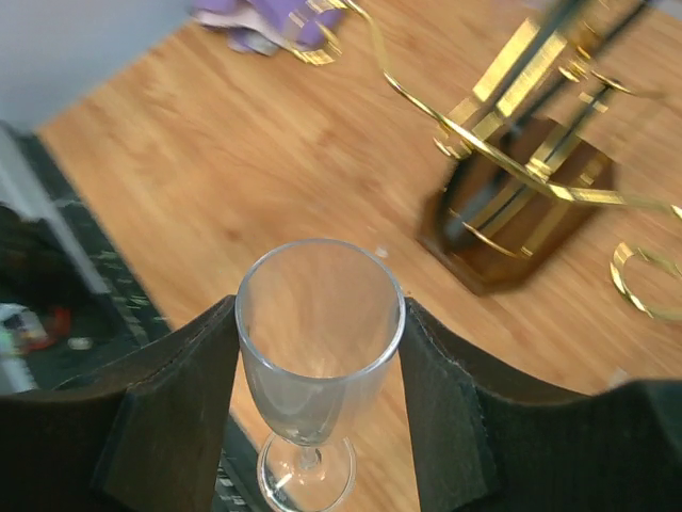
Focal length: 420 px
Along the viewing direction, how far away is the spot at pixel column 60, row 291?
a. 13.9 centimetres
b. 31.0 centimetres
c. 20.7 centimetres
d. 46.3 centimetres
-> d.
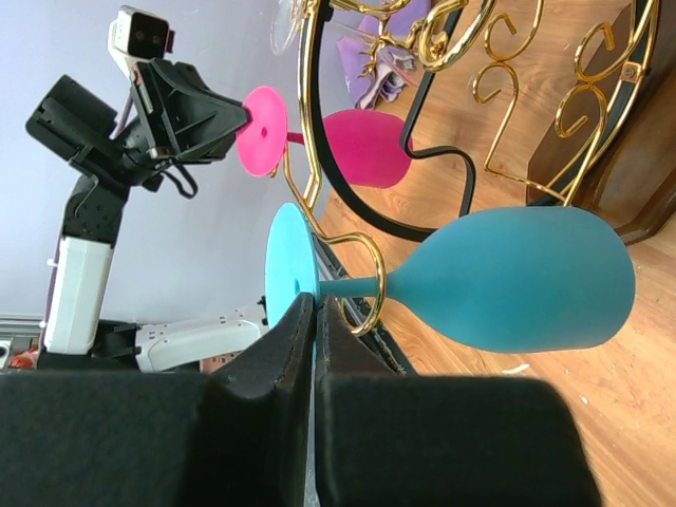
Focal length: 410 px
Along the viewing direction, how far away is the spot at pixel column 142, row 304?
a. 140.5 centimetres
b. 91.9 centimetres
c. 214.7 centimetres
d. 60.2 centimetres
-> b.
